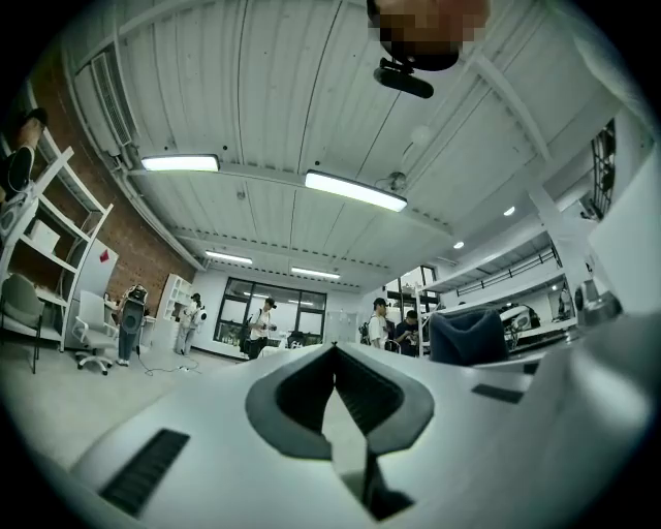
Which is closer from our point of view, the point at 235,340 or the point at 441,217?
the point at 441,217

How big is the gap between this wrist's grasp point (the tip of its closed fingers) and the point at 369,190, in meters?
1.722

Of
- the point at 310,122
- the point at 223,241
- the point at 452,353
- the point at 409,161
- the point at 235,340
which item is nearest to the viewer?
the point at 452,353

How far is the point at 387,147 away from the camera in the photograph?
4.571ft

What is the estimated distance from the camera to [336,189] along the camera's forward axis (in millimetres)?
1571

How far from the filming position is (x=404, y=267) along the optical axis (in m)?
3.635

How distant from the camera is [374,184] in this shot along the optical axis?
1867mm

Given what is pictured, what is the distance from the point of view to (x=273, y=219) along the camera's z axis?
2.661 meters

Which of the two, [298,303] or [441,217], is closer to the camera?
[441,217]

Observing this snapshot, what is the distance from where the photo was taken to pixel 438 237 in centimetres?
257.8

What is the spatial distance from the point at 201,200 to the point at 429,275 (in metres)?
9.538

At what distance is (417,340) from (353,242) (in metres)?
2.140

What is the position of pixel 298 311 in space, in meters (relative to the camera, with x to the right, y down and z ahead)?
(-1.016, 1.463, 4.830)

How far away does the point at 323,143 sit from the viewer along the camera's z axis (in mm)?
1426

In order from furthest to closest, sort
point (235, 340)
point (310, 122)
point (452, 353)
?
point (235, 340) > point (310, 122) > point (452, 353)

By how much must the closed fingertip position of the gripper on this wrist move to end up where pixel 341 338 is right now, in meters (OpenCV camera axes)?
(0.334, 2.255, 4.571)

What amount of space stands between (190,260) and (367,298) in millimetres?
5970

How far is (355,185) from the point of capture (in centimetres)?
150.2

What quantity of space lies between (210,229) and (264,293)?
8.349 ft

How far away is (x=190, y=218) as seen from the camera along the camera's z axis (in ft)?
8.490

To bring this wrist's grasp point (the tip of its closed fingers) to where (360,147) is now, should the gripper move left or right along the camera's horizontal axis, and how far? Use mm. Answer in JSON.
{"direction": "right", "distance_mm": 324}

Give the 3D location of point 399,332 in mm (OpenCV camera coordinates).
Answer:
(1062, 1026, 2187)

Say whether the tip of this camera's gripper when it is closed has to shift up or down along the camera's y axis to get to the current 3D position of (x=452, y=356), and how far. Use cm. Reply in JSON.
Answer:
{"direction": "down", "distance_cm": 2.8}

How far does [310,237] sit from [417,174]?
7.147 feet

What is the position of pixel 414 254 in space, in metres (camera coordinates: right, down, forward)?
(1.905, -0.260, 3.264)

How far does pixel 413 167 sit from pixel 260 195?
216.1cm

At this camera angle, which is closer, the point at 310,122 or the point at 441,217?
the point at 310,122
